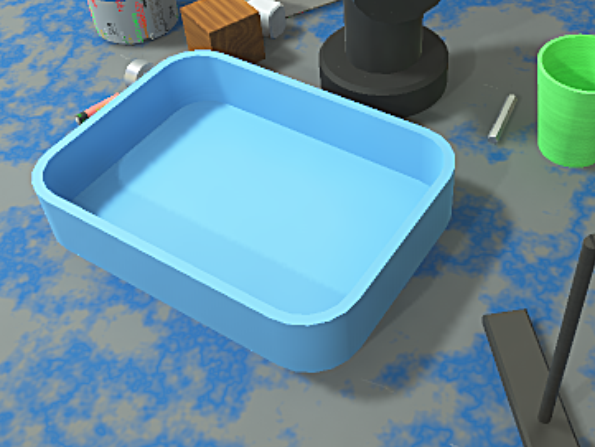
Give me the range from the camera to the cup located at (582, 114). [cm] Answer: Estimated at 58.4 centimetres.
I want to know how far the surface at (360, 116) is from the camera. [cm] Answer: The camera is 62.5 centimetres from the surface at (360, 116).
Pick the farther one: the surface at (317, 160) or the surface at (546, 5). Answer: The more distant is the surface at (546, 5).
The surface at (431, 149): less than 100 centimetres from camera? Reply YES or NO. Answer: YES
